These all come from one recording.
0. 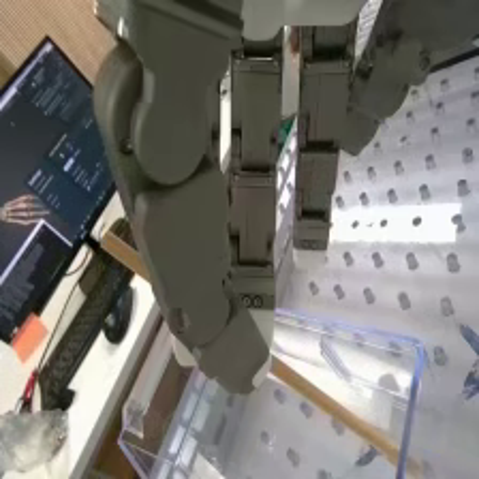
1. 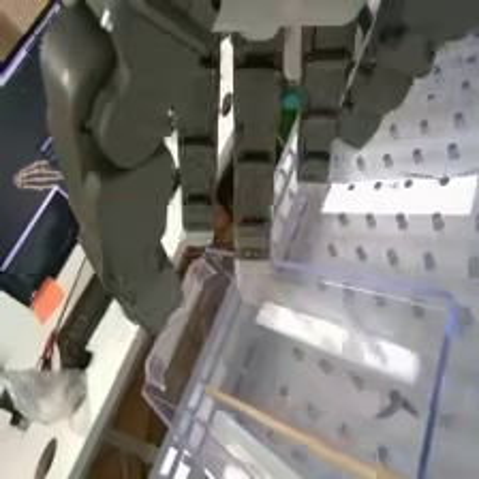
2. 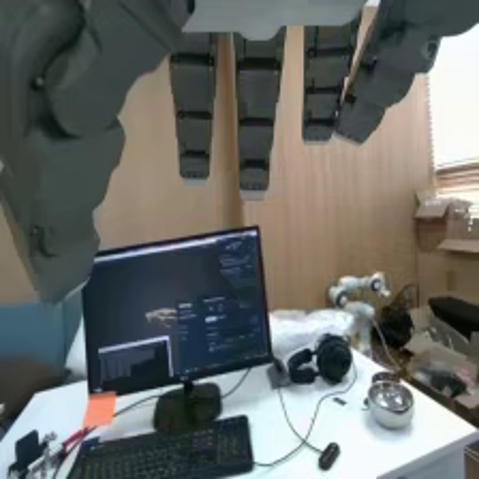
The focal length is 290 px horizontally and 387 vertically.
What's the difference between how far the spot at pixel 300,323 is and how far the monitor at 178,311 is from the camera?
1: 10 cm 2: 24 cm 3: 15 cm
3
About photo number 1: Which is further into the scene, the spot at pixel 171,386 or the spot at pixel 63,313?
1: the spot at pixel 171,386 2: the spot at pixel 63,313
2
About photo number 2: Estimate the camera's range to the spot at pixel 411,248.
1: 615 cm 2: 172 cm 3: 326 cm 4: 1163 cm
3
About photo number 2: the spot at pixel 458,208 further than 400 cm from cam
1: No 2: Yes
1
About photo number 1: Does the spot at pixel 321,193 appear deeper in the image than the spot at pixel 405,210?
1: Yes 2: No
1
